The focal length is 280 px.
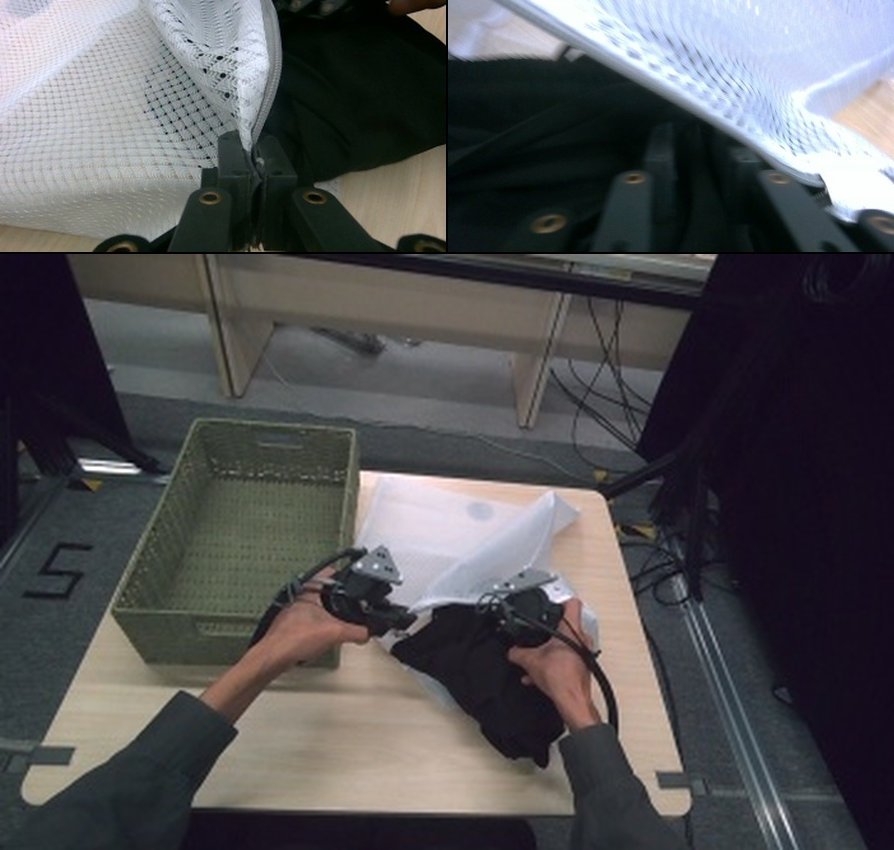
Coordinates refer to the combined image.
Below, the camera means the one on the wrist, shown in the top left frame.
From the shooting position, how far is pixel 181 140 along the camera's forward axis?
17.4 cm

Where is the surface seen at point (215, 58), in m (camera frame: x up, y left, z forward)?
(0.031, 0.003, 0.131)

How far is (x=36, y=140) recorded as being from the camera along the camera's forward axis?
20.1 centimetres

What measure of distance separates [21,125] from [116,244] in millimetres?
208

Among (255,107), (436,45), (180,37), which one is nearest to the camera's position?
(255,107)

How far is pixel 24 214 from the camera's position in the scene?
0.181 m

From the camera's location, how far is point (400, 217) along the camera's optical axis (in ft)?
0.680

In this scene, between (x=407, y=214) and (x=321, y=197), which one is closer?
(x=321, y=197)

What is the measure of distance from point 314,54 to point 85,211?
0.634ft

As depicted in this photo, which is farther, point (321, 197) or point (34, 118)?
point (34, 118)

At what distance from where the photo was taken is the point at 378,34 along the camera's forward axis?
21.0 centimetres

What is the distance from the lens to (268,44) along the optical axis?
0.131 metres

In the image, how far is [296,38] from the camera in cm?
21.2

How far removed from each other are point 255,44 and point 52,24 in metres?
0.280

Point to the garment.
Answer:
[366, 96]

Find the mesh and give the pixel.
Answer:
(81,108)

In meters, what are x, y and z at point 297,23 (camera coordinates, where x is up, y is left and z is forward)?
(0.078, -0.057, 0.212)

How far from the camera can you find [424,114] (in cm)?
20.0
